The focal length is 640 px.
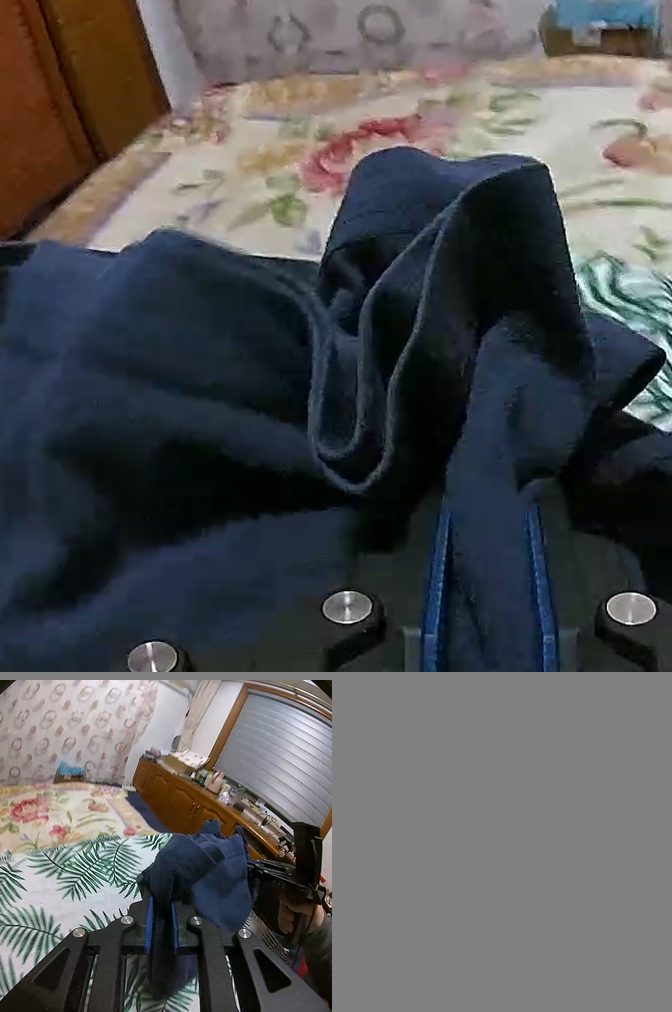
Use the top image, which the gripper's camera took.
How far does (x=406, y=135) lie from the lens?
3.486 ft

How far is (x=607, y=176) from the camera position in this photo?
2.669ft

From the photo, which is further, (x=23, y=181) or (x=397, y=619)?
(x=23, y=181)

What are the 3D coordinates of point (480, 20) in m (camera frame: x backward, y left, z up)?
(-1.710, -0.388, 0.935)

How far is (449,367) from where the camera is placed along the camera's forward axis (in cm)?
11.8

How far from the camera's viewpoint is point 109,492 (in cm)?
14.1

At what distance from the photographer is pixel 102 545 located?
0.454 feet

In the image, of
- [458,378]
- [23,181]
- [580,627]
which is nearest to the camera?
[580,627]

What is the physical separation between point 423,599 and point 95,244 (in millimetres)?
1023

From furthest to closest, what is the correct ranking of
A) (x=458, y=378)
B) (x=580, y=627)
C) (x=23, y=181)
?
(x=23, y=181), (x=458, y=378), (x=580, y=627)

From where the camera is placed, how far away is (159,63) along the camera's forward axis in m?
2.14

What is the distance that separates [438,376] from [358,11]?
1978 millimetres

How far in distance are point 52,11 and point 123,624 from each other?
4.574ft

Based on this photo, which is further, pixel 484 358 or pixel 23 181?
pixel 23 181

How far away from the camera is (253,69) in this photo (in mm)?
2082

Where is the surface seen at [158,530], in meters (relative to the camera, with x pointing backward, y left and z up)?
(-0.141, 0.043, -0.044)

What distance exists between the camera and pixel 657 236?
2.252ft

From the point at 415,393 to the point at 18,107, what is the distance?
4.319 ft

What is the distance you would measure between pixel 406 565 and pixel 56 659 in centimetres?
8.8

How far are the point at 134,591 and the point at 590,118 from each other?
102.8cm

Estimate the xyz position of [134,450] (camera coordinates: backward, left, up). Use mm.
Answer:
(-141, 47, -26)

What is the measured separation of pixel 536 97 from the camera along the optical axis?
1.05 meters
